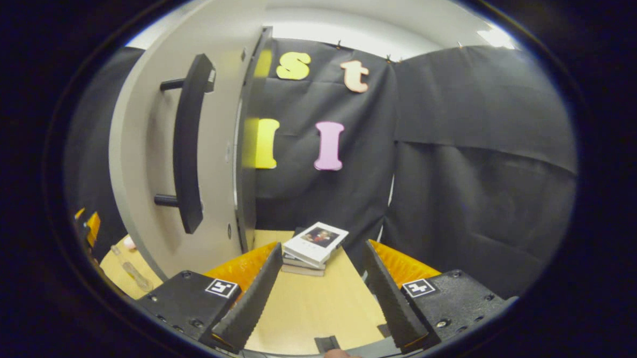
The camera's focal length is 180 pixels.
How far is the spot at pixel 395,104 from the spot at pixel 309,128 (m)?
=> approximately 0.518m
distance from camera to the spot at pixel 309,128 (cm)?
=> approximately 82.4cm
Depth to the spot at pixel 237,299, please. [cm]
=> approximately 6.1cm
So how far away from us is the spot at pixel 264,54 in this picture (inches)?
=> approximately 13.0in
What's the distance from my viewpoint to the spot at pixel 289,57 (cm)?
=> approximately 70.0cm
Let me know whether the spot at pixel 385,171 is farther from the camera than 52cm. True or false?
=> true
